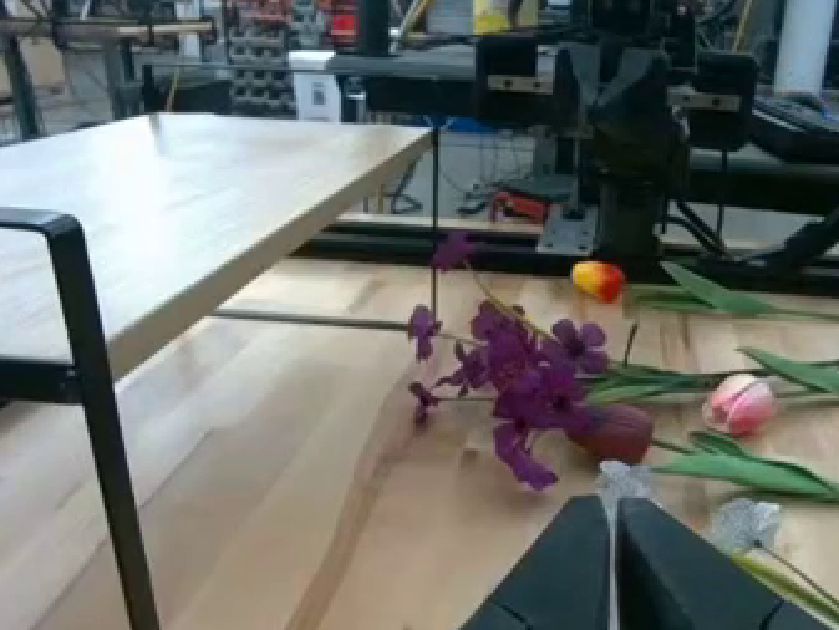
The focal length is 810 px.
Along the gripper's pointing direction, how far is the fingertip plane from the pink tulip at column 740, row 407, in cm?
Looks like 34.4 centimetres.
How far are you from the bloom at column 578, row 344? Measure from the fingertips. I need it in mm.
About 342 millimetres from the bloom at column 578, row 344.
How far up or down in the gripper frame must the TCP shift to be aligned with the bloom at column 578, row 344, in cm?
In the gripper's frame, the vertical correction needed to align with the bloom at column 578, row 344 is 7.4 centimetres down.
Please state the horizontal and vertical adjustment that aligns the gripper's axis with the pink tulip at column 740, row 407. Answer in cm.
Move 10.6 centimetres to the right and 11.4 centimetres down.
